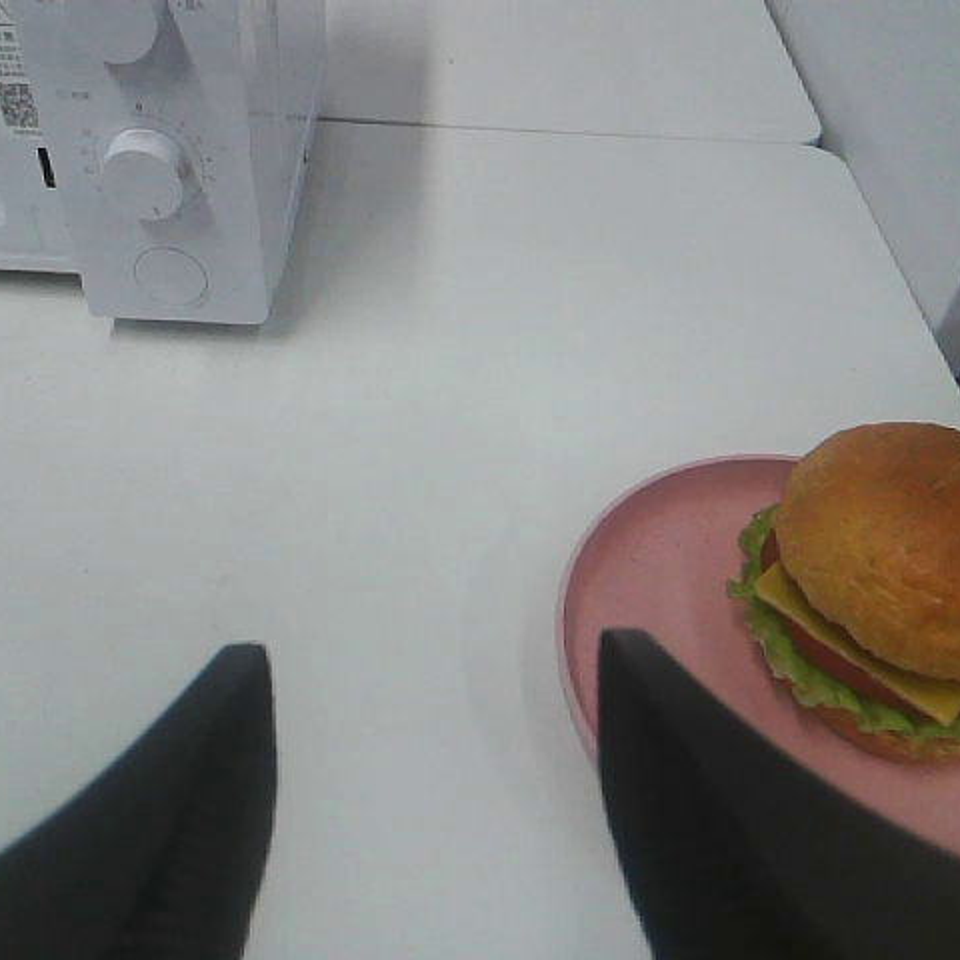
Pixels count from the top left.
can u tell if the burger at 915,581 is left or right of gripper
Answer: right
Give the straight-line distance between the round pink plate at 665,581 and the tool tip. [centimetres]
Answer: around 32.1 centimetres
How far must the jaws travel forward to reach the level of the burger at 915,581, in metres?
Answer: around 0.195 metres
